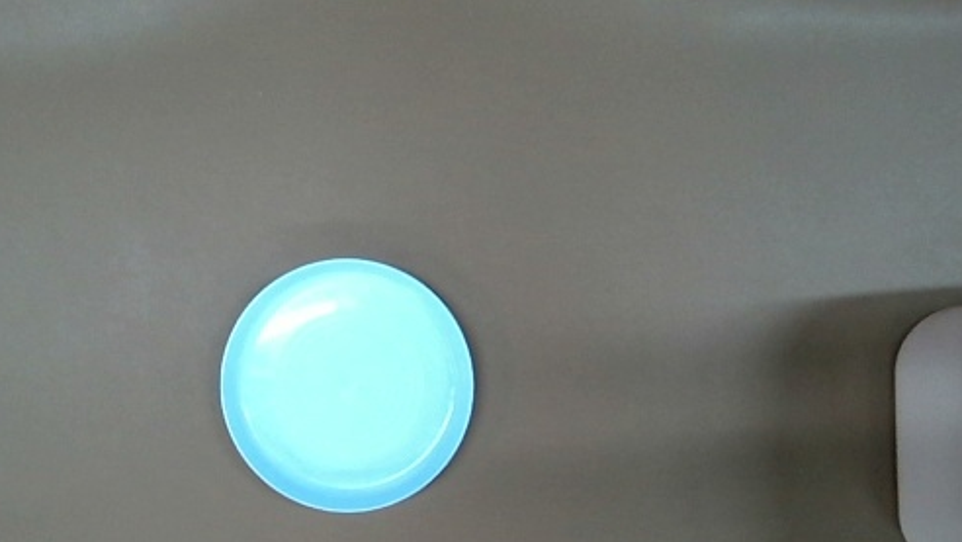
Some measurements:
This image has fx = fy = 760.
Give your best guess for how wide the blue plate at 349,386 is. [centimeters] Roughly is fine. 19 cm
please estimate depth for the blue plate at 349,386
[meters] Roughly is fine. 0.56 m
